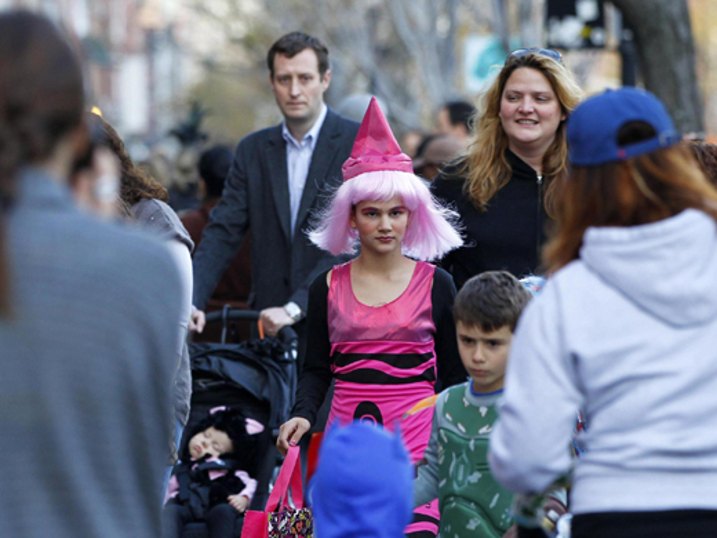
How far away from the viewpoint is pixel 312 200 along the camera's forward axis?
1266 cm

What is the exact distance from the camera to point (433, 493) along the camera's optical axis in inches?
289

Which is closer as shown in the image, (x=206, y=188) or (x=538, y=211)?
(x=538, y=211)

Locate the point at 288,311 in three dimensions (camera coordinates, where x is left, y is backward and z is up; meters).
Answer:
(0.33, -11.37, -0.20)

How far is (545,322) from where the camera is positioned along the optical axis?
16.7ft

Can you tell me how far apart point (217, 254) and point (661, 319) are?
7.85 m

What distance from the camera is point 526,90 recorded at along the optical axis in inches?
388

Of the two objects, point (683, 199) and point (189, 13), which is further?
point (189, 13)

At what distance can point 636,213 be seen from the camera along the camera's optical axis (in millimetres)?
5206

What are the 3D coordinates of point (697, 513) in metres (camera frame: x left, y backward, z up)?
(-0.72, -5.07, -0.52)

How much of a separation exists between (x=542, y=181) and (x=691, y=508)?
495cm

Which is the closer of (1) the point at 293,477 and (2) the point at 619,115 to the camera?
(2) the point at 619,115

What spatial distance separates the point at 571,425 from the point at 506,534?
1.13 meters

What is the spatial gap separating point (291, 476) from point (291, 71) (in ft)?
16.9

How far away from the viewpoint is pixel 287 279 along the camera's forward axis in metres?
12.7

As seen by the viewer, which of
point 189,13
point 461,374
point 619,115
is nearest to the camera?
point 619,115

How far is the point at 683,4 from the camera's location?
2156 cm

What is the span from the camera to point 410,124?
145ft

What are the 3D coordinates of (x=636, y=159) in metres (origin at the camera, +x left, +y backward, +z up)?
(-0.62, -5.30, 0.24)

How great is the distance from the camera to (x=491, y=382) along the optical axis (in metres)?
7.21

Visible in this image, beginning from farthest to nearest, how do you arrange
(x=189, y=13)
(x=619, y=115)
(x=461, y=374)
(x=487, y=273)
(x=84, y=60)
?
(x=189, y=13)
(x=461, y=374)
(x=487, y=273)
(x=619, y=115)
(x=84, y=60)

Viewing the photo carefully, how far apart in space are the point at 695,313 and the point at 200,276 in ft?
25.1

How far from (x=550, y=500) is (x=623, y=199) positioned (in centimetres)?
131
